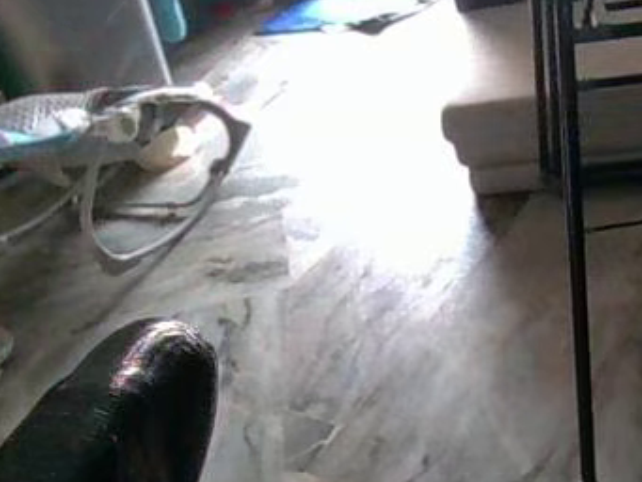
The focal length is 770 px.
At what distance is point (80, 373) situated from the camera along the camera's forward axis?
3.16 inches

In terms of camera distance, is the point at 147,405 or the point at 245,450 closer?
the point at 147,405

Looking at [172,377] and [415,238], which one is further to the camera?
[415,238]

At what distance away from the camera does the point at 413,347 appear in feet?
3.533

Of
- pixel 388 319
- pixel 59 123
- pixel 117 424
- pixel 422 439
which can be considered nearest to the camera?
pixel 117 424

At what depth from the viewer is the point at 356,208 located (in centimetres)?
142.4

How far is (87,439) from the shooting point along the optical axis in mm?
67

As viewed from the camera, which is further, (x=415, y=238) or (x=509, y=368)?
(x=415, y=238)

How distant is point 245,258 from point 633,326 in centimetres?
67.7

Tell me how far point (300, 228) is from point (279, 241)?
0.157 feet

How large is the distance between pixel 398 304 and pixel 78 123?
0.708 meters

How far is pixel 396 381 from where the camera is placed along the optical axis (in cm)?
103.0

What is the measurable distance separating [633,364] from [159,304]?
775 millimetres

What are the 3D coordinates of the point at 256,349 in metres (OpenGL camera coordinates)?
(-0.094, -0.164, -1.158)

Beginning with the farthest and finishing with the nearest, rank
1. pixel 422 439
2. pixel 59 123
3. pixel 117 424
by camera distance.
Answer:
pixel 59 123
pixel 422 439
pixel 117 424

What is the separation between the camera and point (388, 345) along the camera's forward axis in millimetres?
1094

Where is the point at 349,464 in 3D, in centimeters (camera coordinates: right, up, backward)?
(3.5, -27.7, -92.9)

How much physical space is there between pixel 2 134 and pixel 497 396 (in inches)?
37.73

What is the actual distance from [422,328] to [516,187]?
367 mm

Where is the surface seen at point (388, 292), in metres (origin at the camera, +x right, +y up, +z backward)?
(0.108, -0.082, -1.195)

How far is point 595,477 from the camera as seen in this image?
76.9 cm

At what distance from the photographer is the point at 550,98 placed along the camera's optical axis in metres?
1.189

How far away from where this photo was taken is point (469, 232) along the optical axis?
4.193ft
